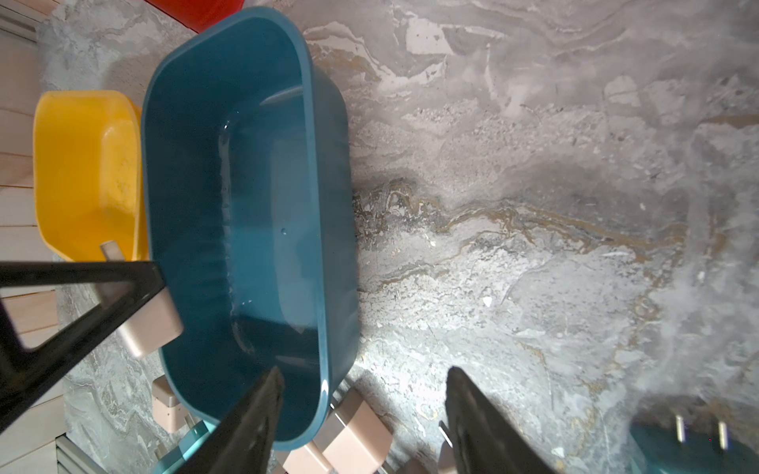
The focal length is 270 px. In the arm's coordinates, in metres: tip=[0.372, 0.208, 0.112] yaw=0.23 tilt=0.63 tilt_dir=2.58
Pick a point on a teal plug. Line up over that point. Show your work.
Teal plug: pixel (665, 453)
Spot straight below the gripper: (433, 311)
Gap right in the picture ≈ 0.109 m
Gap up in the picture ≈ -0.040 m
Picture right, in the arm's axes = (cos(yaw), sin(yaw)) = (cos(0.23), sin(0.23)) = (0.974, 0.228)
Picture up, in the arm's axes = (-sin(yaw), cos(yaw)) = (-0.228, 0.974)
Move = gap right * picture right + gap up * picture up = 0.109 * (0.974, 0.228) + (-0.040) * (-0.228, 0.974) = (0.115, -0.014) m
Goal = tip + move = (0.372, 0.208) + (0.115, -0.014) = (0.487, 0.194) m
Length of the move = sqrt(0.115^2 + (-0.014)^2) = 0.116 m
Lined up to begin with (within 0.02 m)? 0.116 >= 0.02, so no
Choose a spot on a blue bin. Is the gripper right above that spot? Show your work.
Blue bin: pixel (249, 194)
Spot straight below the gripper: (433, 311)
Gap right in the picture ≈ -0.169 m
Gap up in the picture ≈ 0.078 m
Picture right, in the arm's axes = (cos(yaw), sin(yaw)) = (cos(0.23), sin(0.23)) = (0.974, 0.228)
Picture up, in the arm's axes = (-sin(yaw), cos(yaw)) = (-0.228, 0.974)
Move = gap right * picture right + gap up * picture up = -0.169 * (0.974, 0.228) + 0.078 * (-0.228, 0.974) = (-0.182, 0.037) m
Goal = tip + move = (0.372, 0.208) + (-0.182, 0.037) = (0.190, 0.245) m
Length of the move = sqrt((-0.182)^2 + 0.037^2) = 0.186 m
Lined up (within 0.02 m)? 0.186 >= 0.02, so no
